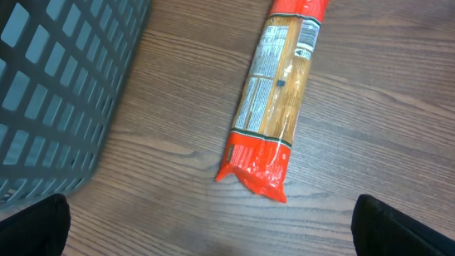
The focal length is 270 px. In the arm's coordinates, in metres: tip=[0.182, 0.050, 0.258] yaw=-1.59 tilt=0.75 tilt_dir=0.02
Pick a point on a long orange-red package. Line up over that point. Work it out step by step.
Long orange-red package: pixel (256, 158)
Where the gripper would land: (213, 200)
Error right in the picture ≈ 0.051 m
Error up in the picture ≈ 0.049 m
Picture right, in the arm's axes = (cos(yaw), sin(yaw)) = (cos(-1.59), sin(-1.59)) = (-0.019, -1.000)
Picture up, in the arm's axes = (-sin(yaw), cos(yaw)) = (1.000, -0.019)
Move = error right × picture right + error up × picture up = 0.051 × (-0.019, -1.000) + 0.049 × (1.000, -0.019) = (0.048, -0.052) m
Target = tip + move = (0.182, 0.050) + (0.048, -0.052) = (0.230, -0.002) m
Distance to move = √(0.048² + (-0.052)²) = 0.071 m
Lined up before moving (within 0.02 m)? 0.071 ≥ 0.02, so no
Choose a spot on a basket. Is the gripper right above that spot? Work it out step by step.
Basket: pixel (41, 23)
Where the gripper would land: (213, 200)
Error right in the picture ≈ -0.114 m
Error up in the picture ≈ 0.116 m
Picture right, in the arm's axes = (cos(yaw), sin(yaw)) = (cos(-1.59), sin(-1.59)) = (-0.019, -1.000)
Picture up, in the arm's axes = (-sin(yaw), cos(yaw)) = (1.000, -0.019)
Move = error right × picture right + error up × picture up = -0.114 × (-0.019, -1.000) + 0.116 × (1.000, -0.019) = (0.118, 0.112) m
Target = tip + move = (0.182, 0.050) + (0.118, 0.112) = (0.300, 0.162) m
Distance to move = √(0.118² + 0.112²) = 0.163 m
Lined up (within 0.02 m)? 0.163 ≥ 0.02, so no
